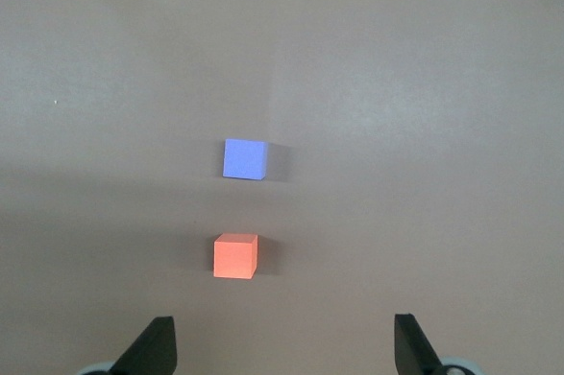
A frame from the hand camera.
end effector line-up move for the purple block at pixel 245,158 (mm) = left by 85 / up by 55
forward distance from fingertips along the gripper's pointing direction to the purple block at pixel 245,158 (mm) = 425
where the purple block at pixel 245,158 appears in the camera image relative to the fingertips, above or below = above
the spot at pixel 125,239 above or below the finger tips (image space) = above
